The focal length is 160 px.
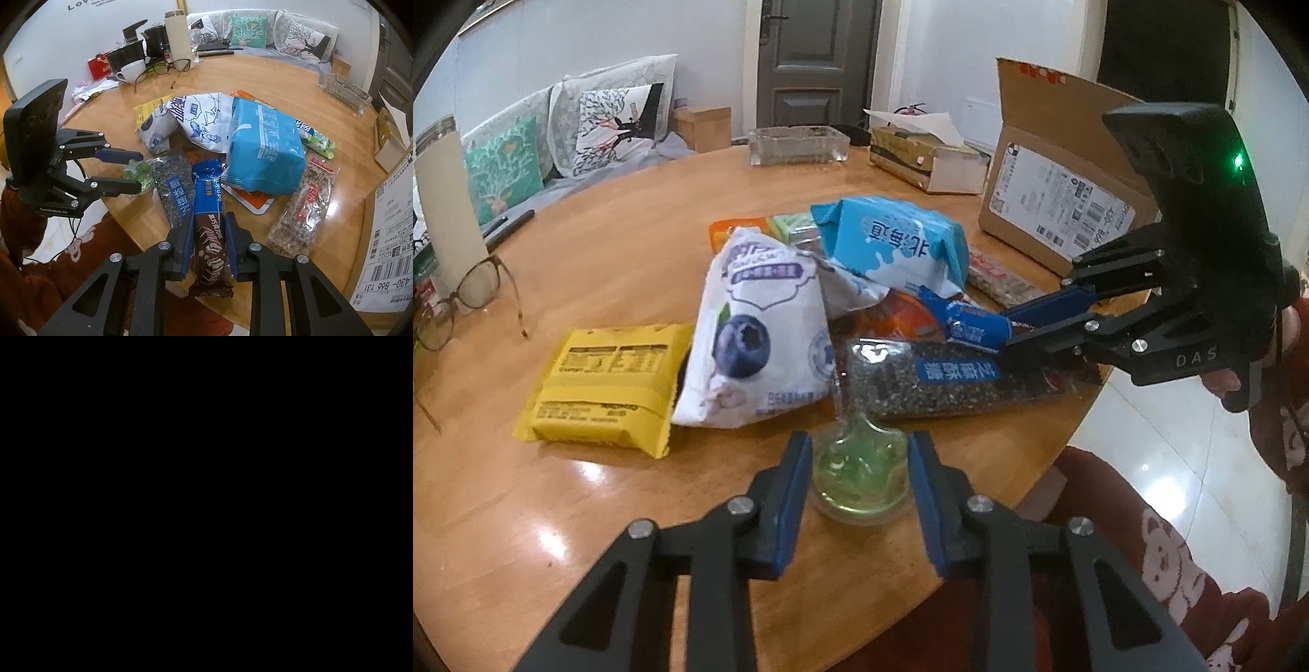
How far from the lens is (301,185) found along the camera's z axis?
138mm

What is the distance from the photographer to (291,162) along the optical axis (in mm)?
112

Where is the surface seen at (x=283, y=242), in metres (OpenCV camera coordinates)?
(0.063, 0.055, 0.110)

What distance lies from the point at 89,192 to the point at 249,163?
13.7 cm

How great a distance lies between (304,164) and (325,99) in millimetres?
298

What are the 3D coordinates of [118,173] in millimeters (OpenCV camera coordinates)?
(-115, -4, 188)

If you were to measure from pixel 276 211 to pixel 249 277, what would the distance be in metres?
0.09

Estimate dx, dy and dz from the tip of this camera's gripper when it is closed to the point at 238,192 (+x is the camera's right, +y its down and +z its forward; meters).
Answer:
(0.030, -0.021, 0.021)

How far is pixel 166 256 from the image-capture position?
0.231 ft

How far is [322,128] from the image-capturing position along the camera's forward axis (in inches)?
7.87

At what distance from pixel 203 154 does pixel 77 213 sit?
0.13m

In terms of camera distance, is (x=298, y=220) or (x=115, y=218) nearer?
(x=298, y=220)

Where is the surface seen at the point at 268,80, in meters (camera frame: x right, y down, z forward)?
(0.151, -0.232, 0.314)

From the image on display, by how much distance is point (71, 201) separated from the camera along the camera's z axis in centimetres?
9.9

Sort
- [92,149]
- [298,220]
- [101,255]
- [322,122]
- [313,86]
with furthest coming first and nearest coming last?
1. [313,86]
2. [322,122]
3. [101,255]
4. [92,149]
5. [298,220]

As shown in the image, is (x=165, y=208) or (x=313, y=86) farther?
(x=313, y=86)

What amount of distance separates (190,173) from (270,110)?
100 millimetres

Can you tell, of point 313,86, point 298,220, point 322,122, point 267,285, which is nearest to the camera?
point 267,285

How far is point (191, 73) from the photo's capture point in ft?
1.25

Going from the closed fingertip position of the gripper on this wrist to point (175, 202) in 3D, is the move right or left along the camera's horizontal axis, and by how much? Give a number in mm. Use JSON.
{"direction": "left", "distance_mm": 27}

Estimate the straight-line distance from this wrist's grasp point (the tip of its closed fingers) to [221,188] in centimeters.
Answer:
4.0

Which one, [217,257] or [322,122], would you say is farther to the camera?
[322,122]

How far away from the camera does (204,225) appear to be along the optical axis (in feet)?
0.34

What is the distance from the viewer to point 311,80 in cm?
32.6

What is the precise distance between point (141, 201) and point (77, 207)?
0.235ft

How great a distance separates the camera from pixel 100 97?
408 millimetres

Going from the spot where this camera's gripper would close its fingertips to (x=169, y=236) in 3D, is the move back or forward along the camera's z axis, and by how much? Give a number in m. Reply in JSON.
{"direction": "back", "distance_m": 0.042}
